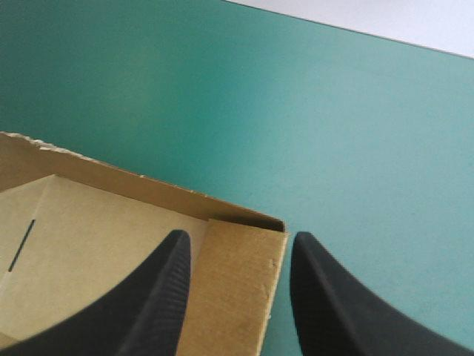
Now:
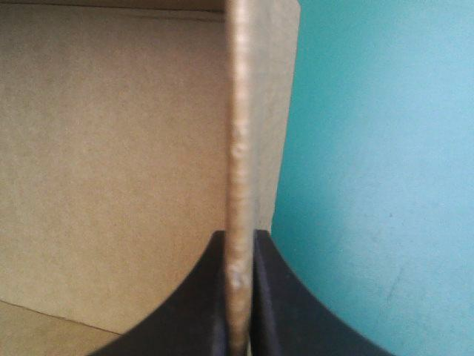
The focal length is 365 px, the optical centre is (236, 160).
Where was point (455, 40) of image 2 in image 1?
[284, 73]
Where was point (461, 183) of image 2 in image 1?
[285, 170]
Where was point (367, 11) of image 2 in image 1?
[228, 48]
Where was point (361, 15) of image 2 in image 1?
[224, 51]
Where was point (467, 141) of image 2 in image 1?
[289, 142]
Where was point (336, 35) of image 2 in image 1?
[207, 65]
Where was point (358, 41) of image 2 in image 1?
[222, 70]
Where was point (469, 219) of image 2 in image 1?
[288, 193]
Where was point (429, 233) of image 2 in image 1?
[265, 203]
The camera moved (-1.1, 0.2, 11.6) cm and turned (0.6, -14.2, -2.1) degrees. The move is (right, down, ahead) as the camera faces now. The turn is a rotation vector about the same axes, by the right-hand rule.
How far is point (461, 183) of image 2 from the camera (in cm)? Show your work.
Same point in image 1: (285, 170)
Lens distortion: small
With the camera's turn undone = (285, 170) rotated by (-0.6, 14.2, 2.1) degrees = (382, 178)
Disparity in x = 382 − 461 = -79 px
Pixels from centre = 382 − 236 = 146 px
Depth = (focal length × move right − pixels from centre × move ahead) / disparity = (365 × (-1.1) − 146 × 11.6) / (-79) = (-401.5 − 1693.6) / (-79) = -2095.1 / (-79) = 26.5 cm
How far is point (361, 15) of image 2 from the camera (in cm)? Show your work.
Same point in image 1: (224, 51)
Lens distortion: small
With the camera's turn undone = (224, 51) rotated by (-0.6, 14.2, 2.1) degrees = (320, 54)
Disparity in x = 320 − 361 = -41 px
Pixels from centre = 320 − 236 = 84 px
Depth = (focal length × move right − pixels from centre × move ahead) / disparity = (365 × (-1.1) − 84 × 11.6) / (-41) = (-401.5 − 974.4) / (-41) = -1375.9 / (-41) = 33.6 cm
